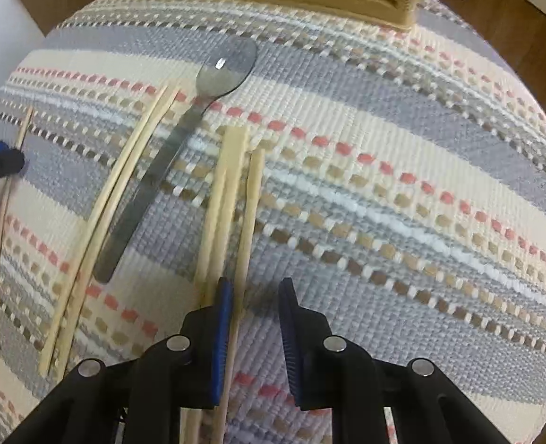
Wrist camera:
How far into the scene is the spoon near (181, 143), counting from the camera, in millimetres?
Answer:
152
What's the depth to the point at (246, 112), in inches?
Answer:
6
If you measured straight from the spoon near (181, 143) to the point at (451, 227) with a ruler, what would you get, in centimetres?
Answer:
16
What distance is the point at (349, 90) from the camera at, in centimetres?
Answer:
16
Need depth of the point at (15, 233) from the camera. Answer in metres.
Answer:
0.14
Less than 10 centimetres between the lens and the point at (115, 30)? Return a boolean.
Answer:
False
